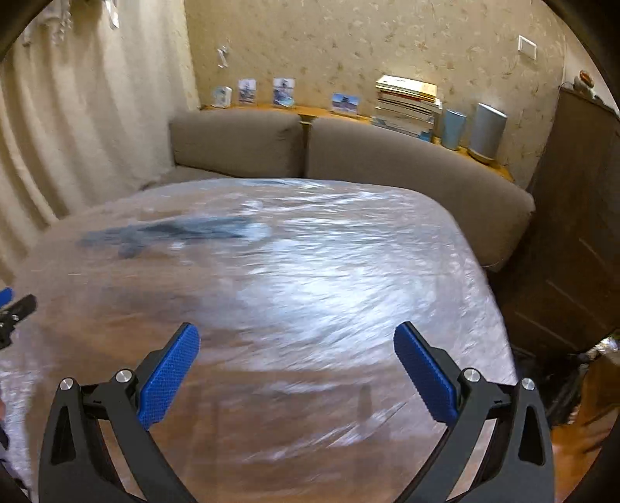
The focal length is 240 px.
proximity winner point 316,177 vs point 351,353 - point 351,353
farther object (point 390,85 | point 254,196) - point 390,85
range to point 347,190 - 25.1 centimetres
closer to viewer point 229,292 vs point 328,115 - point 229,292
